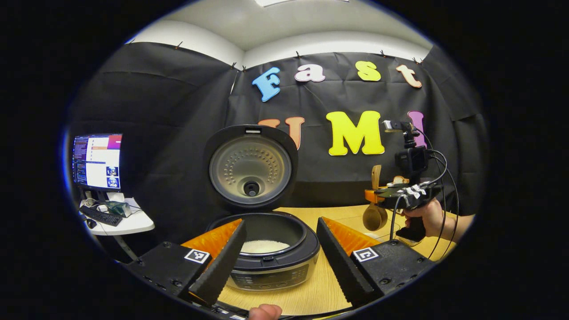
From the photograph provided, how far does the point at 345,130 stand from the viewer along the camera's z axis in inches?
28.61

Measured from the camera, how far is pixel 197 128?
804 millimetres

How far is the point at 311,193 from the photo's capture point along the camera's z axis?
2.561ft

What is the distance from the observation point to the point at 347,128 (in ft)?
2.372

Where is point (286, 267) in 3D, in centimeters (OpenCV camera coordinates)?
(0.3, 16.2, 13.9)

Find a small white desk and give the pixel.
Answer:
(123,225)

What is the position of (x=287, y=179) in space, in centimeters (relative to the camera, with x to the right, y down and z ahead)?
(0.9, 5.1, 34.6)

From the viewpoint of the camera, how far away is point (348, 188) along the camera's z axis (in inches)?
28.58

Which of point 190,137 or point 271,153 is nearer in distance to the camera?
point 271,153

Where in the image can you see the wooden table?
(320, 289)

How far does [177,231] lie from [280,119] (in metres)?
1.101

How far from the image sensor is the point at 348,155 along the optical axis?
722 mm

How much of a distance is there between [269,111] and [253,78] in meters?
0.450

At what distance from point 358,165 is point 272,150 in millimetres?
592

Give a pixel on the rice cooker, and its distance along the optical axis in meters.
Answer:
(266, 253), 0.162 meters

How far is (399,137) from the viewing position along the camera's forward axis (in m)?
0.605

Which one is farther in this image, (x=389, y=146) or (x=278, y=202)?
(x=389, y=146)

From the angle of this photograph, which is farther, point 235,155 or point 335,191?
point 335,191

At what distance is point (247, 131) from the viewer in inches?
10.36

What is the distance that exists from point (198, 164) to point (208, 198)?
27.1 centimetres

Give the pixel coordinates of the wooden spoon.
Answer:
[375, 217]

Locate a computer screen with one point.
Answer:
[97,161]
